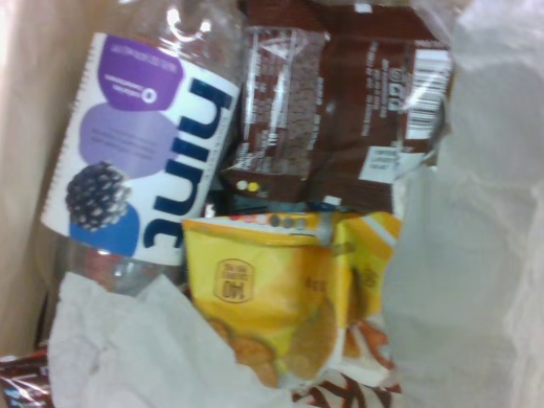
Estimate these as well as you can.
Query: pixel (317,219) further than 10 centimetres from cam
(yes/no)
Result: yes
Query: Distance, pixel (196,326) to the brown wrapper near (347,91)?
Result: 13.3 centimetres
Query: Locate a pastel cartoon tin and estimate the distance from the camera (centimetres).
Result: pastel cartoon tin not found
Query: At which pixel can you see a purple label, and how far away, in centimetres?
Result: (140,142), 27.1 centimetres
Query: How far apart are pixel (278,398) and the yellow snack bag near (266,290) in real space, point to point?
Result: 4.8 centimetres
